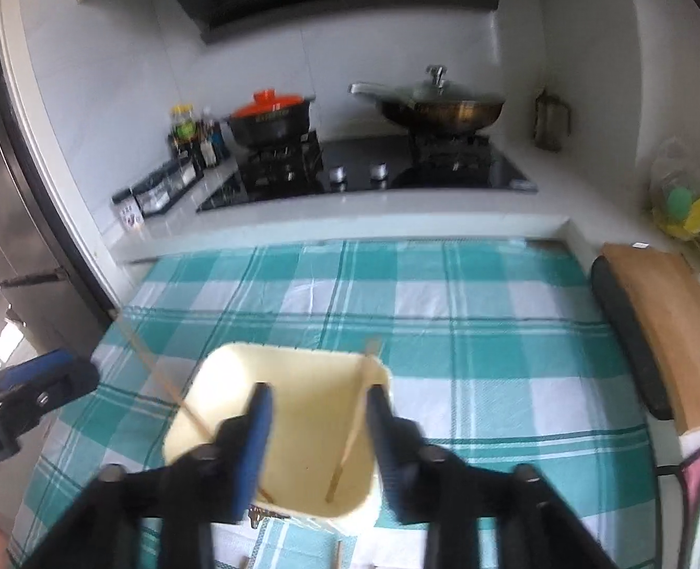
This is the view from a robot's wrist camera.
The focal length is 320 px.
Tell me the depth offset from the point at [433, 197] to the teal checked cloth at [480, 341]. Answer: -7.5 inches
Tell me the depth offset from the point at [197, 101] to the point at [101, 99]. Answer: -14.2 inches
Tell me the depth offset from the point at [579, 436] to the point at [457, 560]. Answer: -8.6 inches
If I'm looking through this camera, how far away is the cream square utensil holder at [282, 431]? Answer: 12.0 inches
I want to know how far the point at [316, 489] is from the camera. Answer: 10.4 inches
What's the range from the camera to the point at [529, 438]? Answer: 10.9 inches
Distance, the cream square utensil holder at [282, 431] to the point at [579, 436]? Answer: 13.1 inches
